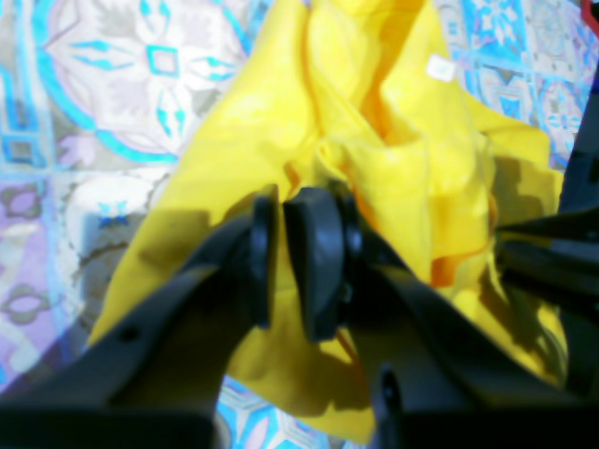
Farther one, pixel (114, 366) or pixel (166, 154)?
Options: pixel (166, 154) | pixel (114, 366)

pixel (166, 154)

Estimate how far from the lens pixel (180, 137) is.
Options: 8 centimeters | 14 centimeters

14 centimeters

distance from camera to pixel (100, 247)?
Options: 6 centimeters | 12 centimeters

12 centimeters

